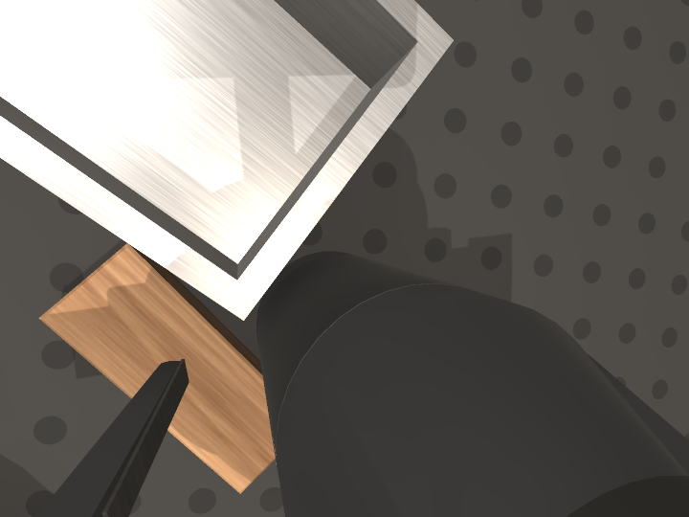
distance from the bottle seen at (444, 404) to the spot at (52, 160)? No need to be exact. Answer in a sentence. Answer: The real-world distance between the bottle seen at (444, 404) and the spot at (52, 160) is approximately 8 cm.
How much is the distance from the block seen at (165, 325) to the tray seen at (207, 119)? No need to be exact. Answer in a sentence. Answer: The segment joining the block seen at (165, 325) and the tray seen at (207, 119) has a length of 6 cm.
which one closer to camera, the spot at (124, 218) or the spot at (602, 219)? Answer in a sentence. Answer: In the comparison between the spot at (124, 218) and the spot at (602, 219), the closer to the camera is the spot at (124, 218).
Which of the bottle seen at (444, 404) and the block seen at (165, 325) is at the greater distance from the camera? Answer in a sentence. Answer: Between the bottle seen at (444, 404) and the block seen at (165, 325), the object deeper in the scene is the block.
